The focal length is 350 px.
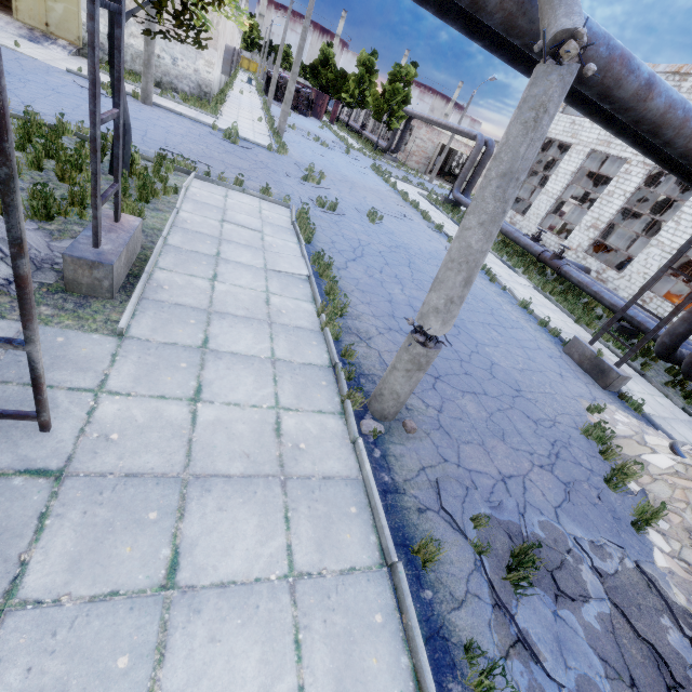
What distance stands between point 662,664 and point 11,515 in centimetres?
663

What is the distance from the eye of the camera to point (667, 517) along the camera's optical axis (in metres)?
5.76

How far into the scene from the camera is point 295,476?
12.9 ft

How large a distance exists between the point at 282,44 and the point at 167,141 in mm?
28630

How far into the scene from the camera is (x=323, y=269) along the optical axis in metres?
8.17

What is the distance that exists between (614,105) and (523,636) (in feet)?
22.7

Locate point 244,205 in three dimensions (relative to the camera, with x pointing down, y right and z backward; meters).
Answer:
(-4.14, -2.99, -10.22)

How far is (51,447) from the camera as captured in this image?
127 inches

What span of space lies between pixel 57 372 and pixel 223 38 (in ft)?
93.0

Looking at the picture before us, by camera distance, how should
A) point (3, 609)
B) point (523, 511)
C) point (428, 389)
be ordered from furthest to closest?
1. point (428, 389)
2. point (523, 511)
3. point (3, 609)

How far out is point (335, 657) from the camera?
2801 millimetres

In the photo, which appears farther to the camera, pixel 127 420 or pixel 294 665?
pixel 127 420

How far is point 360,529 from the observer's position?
3738 mm

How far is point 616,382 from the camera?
9.50 m

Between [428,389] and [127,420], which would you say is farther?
[428,389]

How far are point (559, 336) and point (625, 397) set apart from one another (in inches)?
112

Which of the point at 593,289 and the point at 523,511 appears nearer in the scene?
the point at 523,511

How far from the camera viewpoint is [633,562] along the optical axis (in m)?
4.89

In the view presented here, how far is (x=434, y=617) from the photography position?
10.9 ft

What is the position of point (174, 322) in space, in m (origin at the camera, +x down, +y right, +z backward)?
(-0.35, -2.56, -5.16)

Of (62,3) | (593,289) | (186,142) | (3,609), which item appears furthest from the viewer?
(62,3)

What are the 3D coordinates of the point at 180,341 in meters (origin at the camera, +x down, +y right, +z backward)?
(-0.07, -2.35, -4.91)

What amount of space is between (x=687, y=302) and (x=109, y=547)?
39.6 ft
